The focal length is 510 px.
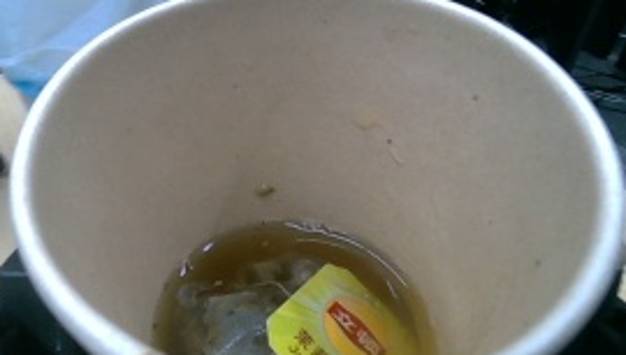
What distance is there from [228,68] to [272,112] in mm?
18

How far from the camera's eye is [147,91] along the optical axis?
0.088 metres

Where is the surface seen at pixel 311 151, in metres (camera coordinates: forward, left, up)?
(0.123, 0.001, 0.006)

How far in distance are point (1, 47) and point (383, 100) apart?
0.926 ft

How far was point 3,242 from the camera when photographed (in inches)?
14.15

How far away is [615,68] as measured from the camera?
81.23 inches

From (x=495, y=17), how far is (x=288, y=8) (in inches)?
79.84

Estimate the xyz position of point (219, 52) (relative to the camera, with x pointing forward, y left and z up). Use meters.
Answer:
(0.095, 0.018, 0.024)

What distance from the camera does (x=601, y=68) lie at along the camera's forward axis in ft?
6.761

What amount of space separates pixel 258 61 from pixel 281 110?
0.015 meters

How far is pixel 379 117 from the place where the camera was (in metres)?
0.106

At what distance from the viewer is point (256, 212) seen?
138mm

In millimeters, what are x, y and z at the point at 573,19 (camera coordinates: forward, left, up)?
(1702, -808, 496)

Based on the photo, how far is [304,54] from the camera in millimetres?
101

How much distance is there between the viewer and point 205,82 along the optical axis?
0.097 metres

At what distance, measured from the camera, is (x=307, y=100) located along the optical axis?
11.0cm

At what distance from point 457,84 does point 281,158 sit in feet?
0.159
